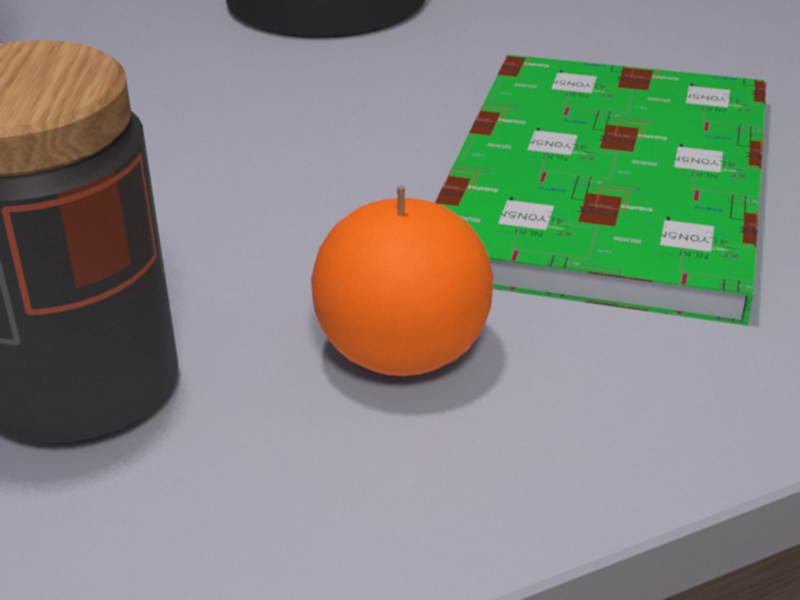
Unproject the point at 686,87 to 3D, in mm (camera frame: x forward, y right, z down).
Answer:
(571, 136, -101)

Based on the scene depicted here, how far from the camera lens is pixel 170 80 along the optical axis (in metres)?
0.618

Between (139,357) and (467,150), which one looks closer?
(139,357)

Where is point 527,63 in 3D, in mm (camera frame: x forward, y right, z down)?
(596, 63, -117)

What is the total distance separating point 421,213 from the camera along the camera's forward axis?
39.8cm

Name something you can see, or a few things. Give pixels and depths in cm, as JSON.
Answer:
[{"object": "book", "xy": [616, 185], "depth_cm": 49.6}]

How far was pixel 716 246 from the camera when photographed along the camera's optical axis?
458 mm

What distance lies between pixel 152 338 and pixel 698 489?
7.01 inches

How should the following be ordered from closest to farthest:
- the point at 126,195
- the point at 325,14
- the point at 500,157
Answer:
1. the point at 126,195
2. the point at 500,157
3. the point at 325,14

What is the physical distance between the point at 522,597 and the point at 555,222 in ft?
0.584

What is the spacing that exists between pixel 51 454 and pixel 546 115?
0.276m

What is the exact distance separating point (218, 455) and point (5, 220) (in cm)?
10.2

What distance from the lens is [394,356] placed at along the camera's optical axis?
39.3 centimetres

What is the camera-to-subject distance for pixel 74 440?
0.384 m

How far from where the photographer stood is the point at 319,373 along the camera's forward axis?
1.379 ft

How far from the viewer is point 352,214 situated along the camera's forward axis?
15.96 inches

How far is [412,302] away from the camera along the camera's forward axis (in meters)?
0.383

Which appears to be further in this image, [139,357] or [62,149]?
[139,357]
